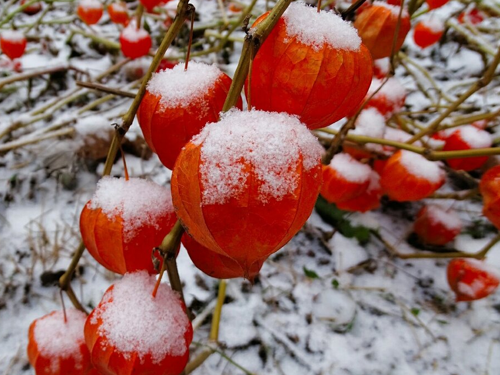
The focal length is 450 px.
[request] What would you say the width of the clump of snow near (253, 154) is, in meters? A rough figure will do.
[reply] approximately 0.04 m
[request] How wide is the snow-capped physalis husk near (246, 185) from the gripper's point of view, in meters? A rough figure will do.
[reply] approximately 0.05 m
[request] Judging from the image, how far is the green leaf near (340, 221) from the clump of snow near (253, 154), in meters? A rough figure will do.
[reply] approximately 0.26 m
